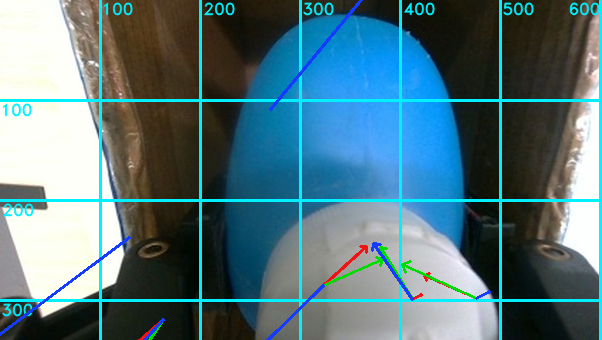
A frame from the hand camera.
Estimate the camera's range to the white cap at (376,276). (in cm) 5.1
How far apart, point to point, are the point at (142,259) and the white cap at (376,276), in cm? 5.1
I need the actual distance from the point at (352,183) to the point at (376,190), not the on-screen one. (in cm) 0.6
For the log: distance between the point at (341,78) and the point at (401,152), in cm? 2.2
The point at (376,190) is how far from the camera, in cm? 7.1
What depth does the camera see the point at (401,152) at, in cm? 7.2
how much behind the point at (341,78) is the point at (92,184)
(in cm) 17.1
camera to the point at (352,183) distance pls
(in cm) 7.0
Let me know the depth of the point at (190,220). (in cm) 7.7
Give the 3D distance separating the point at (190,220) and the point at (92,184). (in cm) 21.6
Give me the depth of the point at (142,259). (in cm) 6.8
